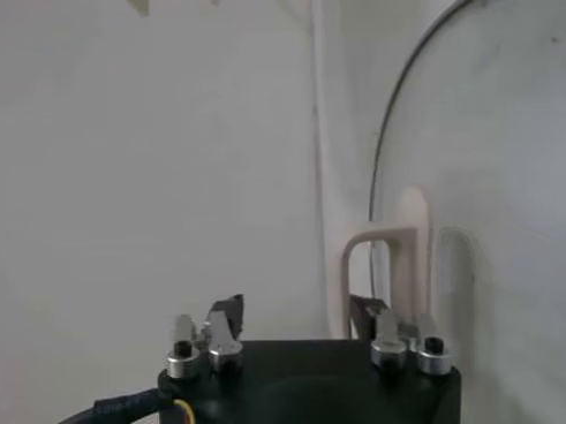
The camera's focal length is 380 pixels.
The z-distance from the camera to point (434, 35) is 21.1cm.
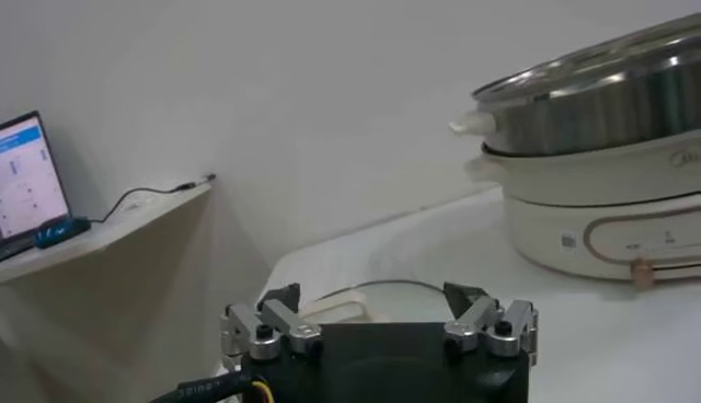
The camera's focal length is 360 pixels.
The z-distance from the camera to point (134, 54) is 73.2cm.
